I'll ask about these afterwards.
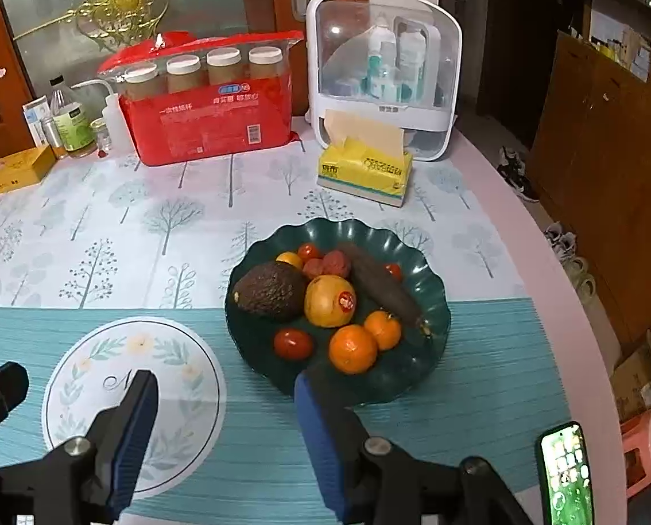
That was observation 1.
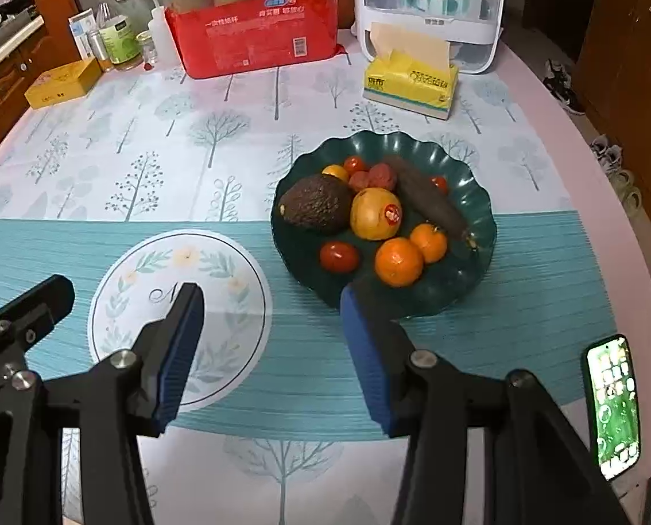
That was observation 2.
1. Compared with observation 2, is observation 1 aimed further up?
yes
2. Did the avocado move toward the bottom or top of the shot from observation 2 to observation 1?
bottom
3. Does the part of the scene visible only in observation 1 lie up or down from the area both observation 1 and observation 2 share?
up
